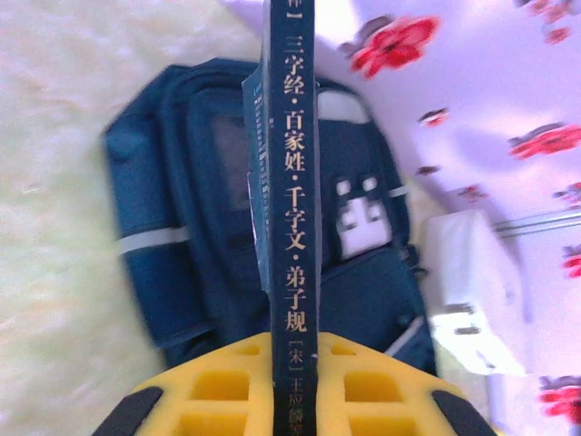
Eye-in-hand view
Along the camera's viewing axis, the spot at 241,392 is 71 mm out.
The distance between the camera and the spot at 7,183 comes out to 231 mm.
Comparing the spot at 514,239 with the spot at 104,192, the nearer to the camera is the spot at 104,192.
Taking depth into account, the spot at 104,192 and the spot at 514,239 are 887 mm apart.
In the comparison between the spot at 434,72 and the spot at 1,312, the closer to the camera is the spot at 1,312.
